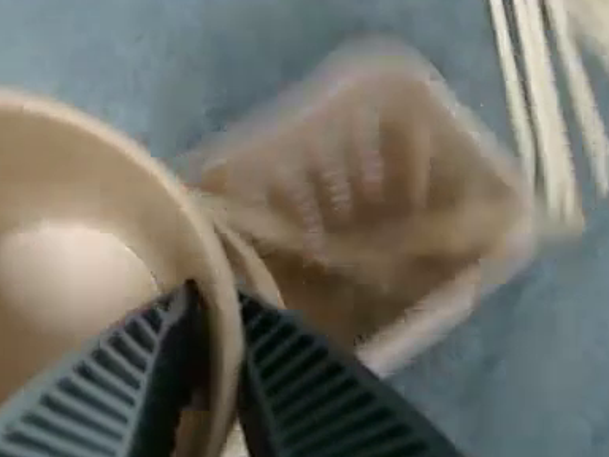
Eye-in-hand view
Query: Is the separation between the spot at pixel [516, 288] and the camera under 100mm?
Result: no
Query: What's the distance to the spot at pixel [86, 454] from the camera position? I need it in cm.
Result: ~8.7cm
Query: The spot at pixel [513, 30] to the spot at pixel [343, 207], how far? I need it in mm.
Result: ~119mm
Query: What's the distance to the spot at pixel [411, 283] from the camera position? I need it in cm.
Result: ~34.1cm
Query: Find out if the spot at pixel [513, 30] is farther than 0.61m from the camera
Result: no
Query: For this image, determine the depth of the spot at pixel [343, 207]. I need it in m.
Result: ~0.358m
